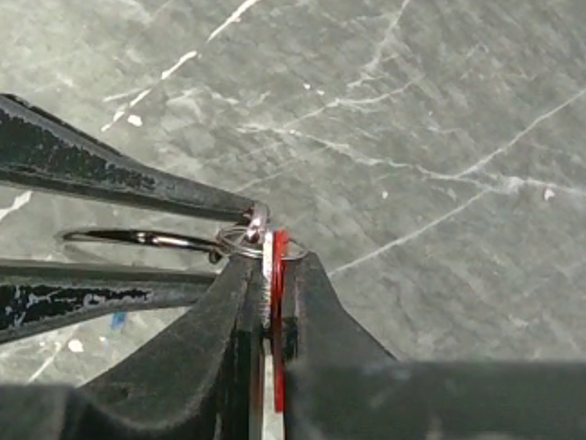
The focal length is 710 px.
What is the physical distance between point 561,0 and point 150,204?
52.7 centimetres

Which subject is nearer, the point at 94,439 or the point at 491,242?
the point at 94,439

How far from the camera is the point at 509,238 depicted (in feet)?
1.73

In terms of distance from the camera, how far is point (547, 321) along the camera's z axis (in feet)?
1.72

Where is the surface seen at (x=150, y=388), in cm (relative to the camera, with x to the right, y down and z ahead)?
(-1.5, 1.8, 7.8)

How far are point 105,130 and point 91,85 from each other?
0.099 ft

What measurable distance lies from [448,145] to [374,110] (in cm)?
6.3

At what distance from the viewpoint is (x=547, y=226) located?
1.767 feet

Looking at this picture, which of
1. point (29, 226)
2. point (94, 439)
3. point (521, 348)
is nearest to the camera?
point (94, 439)

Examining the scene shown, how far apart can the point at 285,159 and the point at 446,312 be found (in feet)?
0.51

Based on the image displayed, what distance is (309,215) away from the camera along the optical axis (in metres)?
0.48

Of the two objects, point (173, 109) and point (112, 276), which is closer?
point (112, 276)

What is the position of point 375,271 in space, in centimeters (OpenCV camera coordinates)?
(5.7, 3.5, 48.7)

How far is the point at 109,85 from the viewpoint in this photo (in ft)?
1.47

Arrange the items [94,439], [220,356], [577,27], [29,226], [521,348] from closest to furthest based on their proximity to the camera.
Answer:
[94,439] < [220,356] < [29,226] < [521,348] < [577,27]

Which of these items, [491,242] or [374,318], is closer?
[374,318]

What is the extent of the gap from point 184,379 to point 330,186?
0.41 meters

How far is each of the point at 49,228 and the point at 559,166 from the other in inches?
14.92

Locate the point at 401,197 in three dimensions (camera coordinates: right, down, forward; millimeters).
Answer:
(77, -16, 502)

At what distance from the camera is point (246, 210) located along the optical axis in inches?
6.55

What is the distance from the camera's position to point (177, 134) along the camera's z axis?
457 mm

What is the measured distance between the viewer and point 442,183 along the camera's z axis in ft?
1.69

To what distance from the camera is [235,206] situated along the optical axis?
16.5 cm
